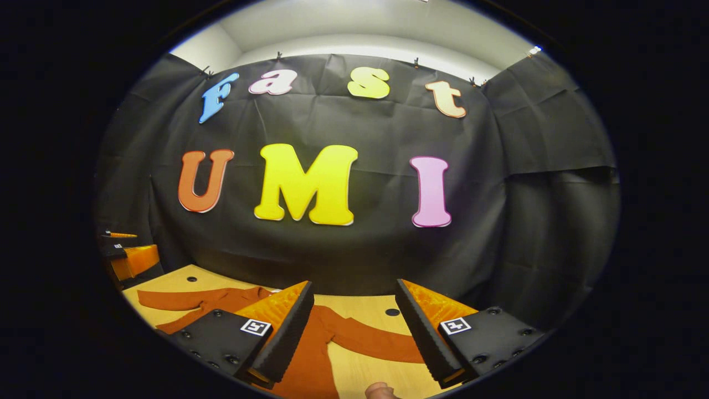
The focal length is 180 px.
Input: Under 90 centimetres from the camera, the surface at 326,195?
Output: Yes
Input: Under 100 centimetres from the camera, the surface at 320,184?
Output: Yes
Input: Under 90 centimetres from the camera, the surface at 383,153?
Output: Yes
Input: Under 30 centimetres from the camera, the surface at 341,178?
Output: No
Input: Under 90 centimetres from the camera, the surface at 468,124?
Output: Yes
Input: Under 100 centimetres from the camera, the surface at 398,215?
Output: Yes
